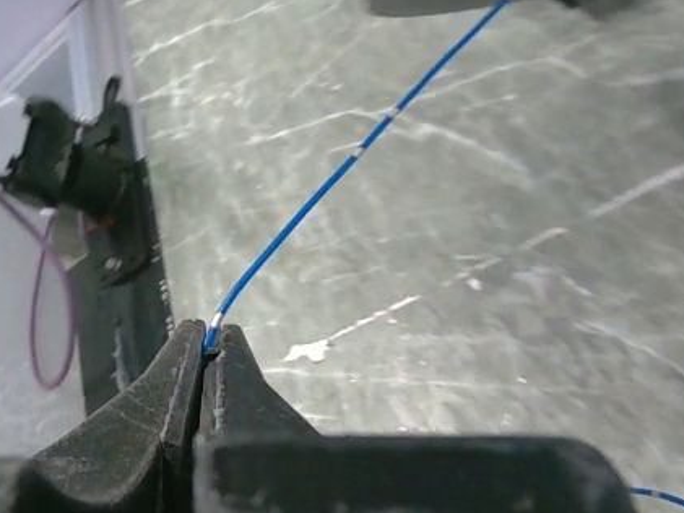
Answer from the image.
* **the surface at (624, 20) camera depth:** 46.3 centimeters
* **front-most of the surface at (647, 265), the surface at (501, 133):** The surface at (647, 265)
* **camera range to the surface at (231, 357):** 11.6 centimeters
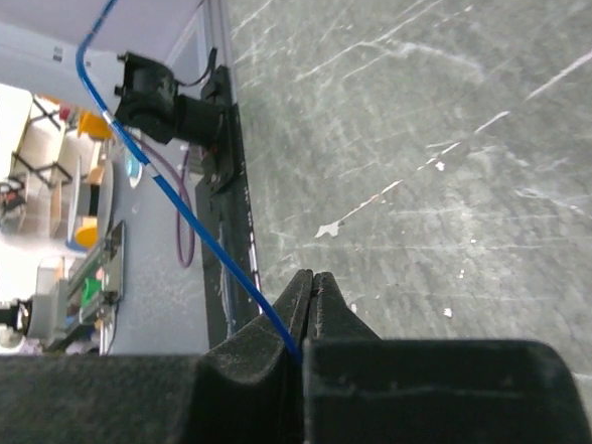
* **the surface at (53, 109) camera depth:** 299.2 centimeters
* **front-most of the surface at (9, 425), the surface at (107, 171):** The surface at (9, 425)
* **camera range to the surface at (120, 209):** 95.9 centimeters
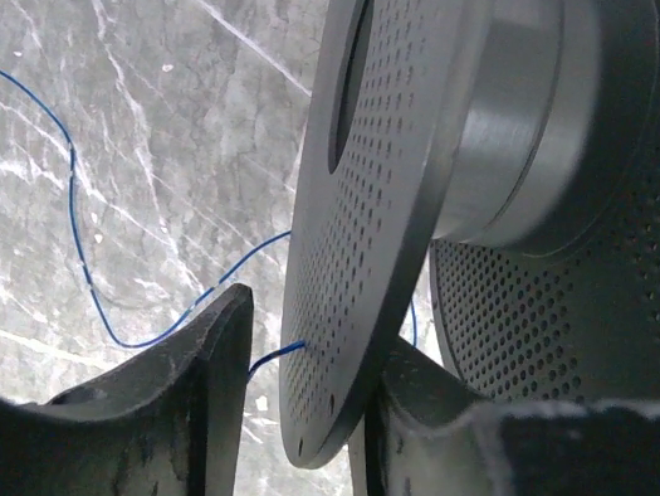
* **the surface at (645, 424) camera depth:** 3.4 centimeters
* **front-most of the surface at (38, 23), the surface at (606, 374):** The surface at (606, 374)
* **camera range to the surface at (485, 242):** 14.3 centimeters
